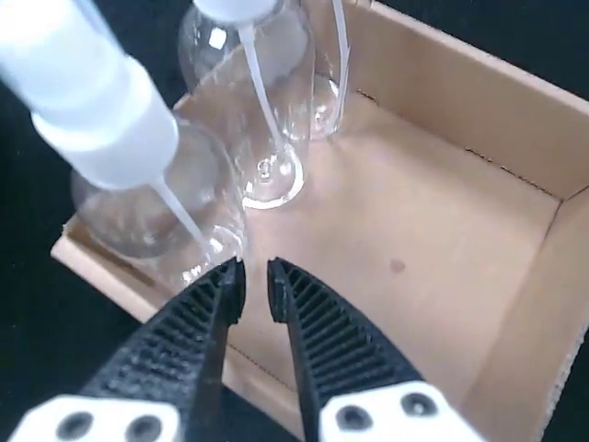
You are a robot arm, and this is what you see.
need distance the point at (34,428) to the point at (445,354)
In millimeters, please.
151mm.
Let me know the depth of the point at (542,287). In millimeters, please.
171mm.
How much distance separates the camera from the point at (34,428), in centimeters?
7.0cm.
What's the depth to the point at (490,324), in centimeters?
17.7cm.
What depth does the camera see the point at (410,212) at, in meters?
0.197m.
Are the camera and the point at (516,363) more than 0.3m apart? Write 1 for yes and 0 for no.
0
